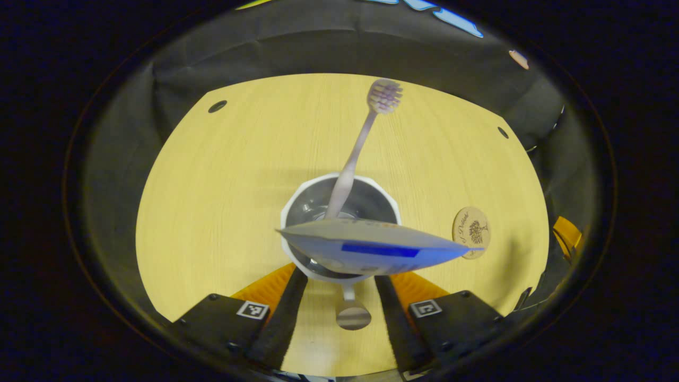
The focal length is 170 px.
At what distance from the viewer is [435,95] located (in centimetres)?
37.2

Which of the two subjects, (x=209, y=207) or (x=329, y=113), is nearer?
(x=209, y=207)

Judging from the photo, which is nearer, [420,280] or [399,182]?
[420,280]

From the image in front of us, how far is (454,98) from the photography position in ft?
1.264

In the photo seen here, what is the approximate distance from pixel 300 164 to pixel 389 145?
151 millimetres

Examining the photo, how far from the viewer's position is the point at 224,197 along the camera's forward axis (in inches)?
8.32

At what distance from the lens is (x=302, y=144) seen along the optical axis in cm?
25.6

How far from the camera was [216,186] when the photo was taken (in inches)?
8.54

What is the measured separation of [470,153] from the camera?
0.279m

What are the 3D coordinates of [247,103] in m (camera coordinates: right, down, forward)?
(-0.215, -0.243, 0.303)

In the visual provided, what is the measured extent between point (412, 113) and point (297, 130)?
252 mm

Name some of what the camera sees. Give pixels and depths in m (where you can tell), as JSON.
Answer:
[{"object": "toothpaste tube", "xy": [371, 246]}, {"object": "toothbrush", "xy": [360, 143]}, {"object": "coaster", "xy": [471, 232], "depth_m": 0.206}]

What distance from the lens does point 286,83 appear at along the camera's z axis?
34.6cm

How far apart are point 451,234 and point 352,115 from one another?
0.290m

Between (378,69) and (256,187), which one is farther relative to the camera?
(378,69)

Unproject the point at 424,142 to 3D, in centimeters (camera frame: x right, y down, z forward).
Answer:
(15.9, -10.9, 27.6)

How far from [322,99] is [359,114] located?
9.6 centimetres

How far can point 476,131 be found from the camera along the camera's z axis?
318 mm
